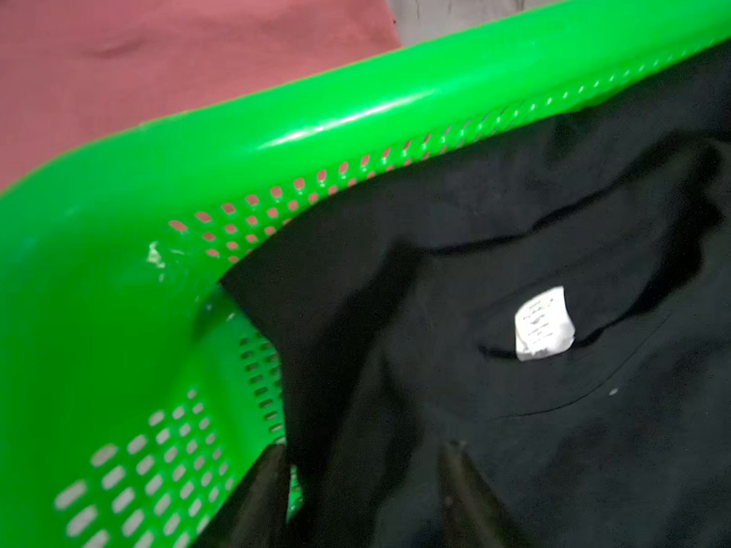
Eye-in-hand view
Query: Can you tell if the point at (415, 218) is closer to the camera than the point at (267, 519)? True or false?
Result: False
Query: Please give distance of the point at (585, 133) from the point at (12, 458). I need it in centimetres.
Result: 19.4 centimetres
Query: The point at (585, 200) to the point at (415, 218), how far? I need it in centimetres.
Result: 7.6 centimetres
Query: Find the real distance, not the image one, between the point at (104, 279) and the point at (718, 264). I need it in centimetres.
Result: 23.6 centimetres
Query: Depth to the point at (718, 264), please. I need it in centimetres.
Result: 13.7 centimetres
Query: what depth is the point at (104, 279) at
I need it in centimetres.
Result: 8.2 centimetres
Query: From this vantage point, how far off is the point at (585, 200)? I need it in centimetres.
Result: 12.7 centimetres
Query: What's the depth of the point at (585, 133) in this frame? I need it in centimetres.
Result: 12.1 centimetres
